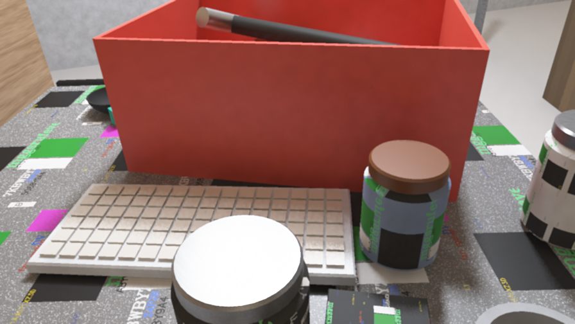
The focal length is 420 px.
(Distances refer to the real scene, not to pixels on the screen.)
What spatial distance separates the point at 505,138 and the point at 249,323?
1.638 feet

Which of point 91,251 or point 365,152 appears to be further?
point 365,152

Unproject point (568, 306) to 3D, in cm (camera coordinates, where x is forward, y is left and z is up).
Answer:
(34.7, -23.0, -11.8)

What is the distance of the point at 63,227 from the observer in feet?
1.400

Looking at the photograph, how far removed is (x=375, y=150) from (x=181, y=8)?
42.2 cm

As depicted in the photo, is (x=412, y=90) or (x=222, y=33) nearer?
(x=412, y=90)

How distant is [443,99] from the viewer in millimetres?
412

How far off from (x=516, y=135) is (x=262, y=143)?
2102 millimetres

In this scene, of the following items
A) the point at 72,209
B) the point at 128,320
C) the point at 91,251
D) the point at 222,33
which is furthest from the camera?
the point at 222,33

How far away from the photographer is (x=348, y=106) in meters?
0.436

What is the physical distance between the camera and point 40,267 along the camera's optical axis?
1.280ft

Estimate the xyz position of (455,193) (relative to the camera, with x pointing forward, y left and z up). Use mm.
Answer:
(464, -184, -35)

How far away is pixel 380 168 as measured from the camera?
0.345 metres

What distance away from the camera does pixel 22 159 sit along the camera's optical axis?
0.581m

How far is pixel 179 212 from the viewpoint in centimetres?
44.5

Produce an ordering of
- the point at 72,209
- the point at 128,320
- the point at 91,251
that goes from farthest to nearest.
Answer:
the point at 72,209
the point at 91,251
the point at 128,320

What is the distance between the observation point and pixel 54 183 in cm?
52.7

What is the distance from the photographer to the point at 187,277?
9.20 inches

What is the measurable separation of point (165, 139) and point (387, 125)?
0.848ft

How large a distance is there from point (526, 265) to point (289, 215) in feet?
0.736

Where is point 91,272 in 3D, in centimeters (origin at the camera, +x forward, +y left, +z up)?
(38.8, 18.0, -10.1)

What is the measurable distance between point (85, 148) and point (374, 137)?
16.04 inches
